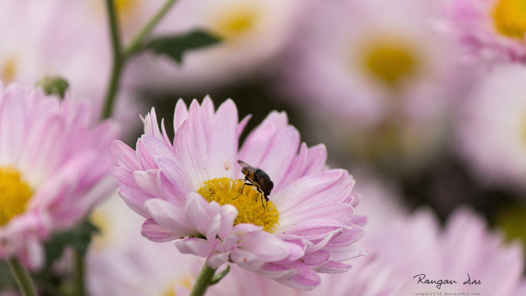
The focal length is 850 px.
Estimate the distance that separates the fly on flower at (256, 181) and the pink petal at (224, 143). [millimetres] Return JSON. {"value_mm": 8}
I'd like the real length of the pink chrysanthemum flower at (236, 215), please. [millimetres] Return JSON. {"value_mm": 42}
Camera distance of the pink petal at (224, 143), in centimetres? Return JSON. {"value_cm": 14.5}
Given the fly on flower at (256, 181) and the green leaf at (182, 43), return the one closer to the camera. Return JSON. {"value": "fly on flower"}
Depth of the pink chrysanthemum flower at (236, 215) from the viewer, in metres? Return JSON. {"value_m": 0.134}
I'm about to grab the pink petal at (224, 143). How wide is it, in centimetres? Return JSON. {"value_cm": 0.5}
